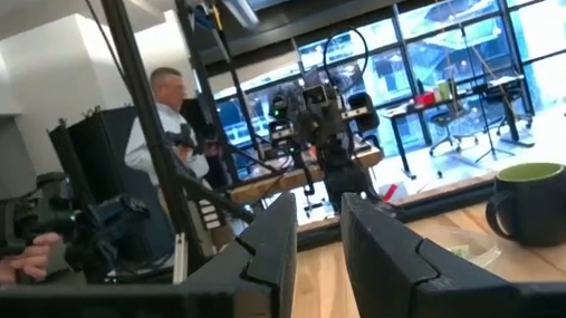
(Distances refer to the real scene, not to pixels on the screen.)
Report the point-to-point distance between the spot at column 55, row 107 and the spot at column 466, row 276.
Close to 4.74 m.
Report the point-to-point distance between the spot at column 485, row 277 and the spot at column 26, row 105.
Close to 4.97 m.
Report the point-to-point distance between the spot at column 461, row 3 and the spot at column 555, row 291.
Close to 5.16 m.
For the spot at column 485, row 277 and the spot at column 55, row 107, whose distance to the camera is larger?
That would be the spot at column 55, row 107.
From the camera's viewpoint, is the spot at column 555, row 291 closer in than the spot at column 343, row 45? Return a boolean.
True
